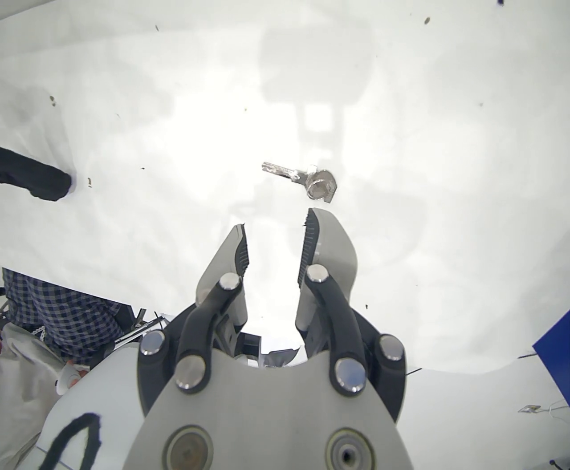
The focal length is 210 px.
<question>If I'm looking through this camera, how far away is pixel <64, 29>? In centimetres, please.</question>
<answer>15.1 centimetres.</answer>
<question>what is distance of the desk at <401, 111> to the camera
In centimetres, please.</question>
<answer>Estimated at 13.9 centimetres.</answer>
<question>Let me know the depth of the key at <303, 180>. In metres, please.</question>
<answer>About 0.180 metres.</answer>
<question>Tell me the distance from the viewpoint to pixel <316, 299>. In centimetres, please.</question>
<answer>Around 7.6 centimetres.</answer>
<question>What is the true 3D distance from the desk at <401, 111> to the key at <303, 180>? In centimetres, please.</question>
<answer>Somewhere around 8.5 centimetres.</answer>
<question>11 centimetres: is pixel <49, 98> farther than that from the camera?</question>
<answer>Yes</answer>
